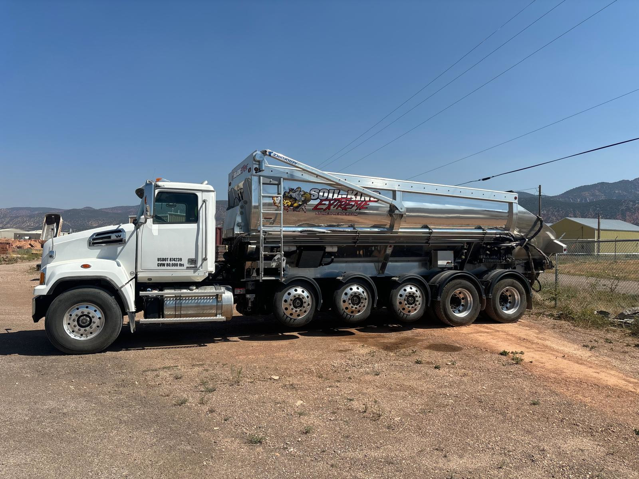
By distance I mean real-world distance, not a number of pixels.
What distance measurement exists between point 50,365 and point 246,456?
453cm

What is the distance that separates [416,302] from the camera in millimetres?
9914

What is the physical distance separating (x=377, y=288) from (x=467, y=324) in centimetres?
230

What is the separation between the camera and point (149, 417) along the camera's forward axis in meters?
4.84

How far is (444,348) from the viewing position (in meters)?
8.26

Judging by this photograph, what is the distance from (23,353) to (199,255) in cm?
332

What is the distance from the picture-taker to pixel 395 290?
9.77 meters

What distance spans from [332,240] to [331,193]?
3.25 feet

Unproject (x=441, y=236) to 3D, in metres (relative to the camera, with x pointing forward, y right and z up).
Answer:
(10.44, 2.86, 0.06)

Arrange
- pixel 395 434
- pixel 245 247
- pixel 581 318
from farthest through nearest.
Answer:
1. pixel 581 318
2. pixel 245 247
3. pixel 395 434

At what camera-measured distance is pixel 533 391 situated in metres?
5.85

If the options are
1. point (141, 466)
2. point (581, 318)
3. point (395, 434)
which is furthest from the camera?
point (581, 318)

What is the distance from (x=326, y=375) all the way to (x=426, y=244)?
199 inches

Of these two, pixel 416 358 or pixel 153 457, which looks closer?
pixel 153 457

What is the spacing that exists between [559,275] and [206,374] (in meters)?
14.0

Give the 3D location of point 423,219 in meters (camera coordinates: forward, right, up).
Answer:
(10.23, 2.40, 0.46)

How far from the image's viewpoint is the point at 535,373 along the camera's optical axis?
21.9ft

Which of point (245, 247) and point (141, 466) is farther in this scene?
point (245, 247)

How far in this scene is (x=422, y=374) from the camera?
6578mm

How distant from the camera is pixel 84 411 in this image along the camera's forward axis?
499 cm

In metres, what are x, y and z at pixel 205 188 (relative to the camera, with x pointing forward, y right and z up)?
(8.45, -2.17, 0.97)

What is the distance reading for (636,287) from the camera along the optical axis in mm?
16625

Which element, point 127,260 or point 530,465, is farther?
point 127,260
